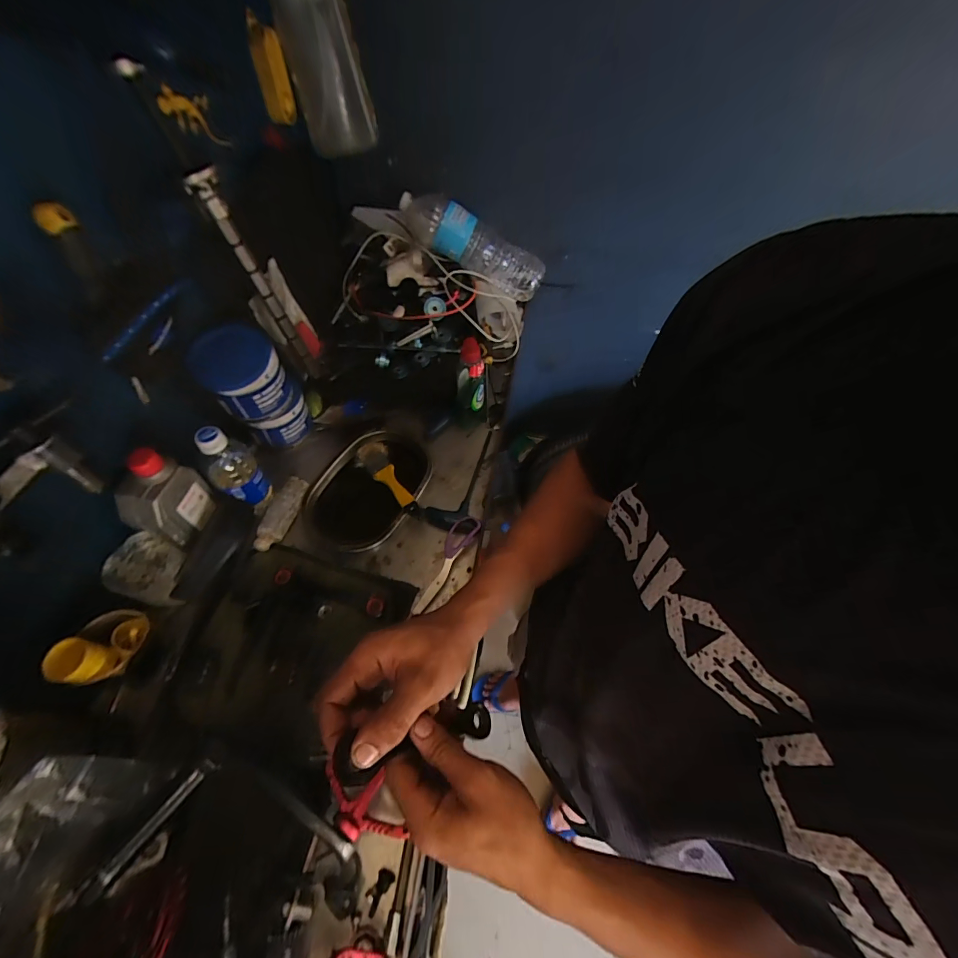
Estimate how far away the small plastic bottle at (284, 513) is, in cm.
60.8
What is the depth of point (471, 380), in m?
0.657
